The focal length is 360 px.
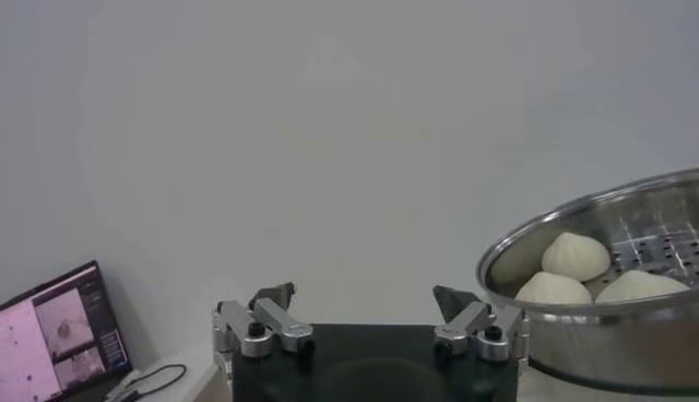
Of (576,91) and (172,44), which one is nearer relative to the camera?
(576,91)

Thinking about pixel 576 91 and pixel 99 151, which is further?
pixel 99 151

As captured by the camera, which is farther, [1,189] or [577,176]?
[1,189]

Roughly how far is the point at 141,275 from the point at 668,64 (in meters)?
1.066

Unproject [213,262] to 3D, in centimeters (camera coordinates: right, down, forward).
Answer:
(-28.2, 12.3, 73.2)

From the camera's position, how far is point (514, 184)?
65.9 cm

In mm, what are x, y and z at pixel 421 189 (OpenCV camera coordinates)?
(131, -24, 678)

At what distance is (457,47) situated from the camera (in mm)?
639

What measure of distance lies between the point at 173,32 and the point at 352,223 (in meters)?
0.508

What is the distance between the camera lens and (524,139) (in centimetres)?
64.7

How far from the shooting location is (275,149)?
2.280 ft

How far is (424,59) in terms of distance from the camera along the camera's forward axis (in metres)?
0.648

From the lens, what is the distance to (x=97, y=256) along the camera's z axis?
2.463ft

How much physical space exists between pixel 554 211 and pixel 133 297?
0.807 meters

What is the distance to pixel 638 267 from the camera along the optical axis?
1.362 ft

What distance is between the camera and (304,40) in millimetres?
666

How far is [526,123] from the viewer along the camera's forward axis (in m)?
0.643

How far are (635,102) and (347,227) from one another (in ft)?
1.822

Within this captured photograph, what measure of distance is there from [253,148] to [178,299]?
1.172 ft

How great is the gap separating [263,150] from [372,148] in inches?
8.33

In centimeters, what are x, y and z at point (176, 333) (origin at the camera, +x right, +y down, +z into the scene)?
(-37.0, 27.7, 75.5)
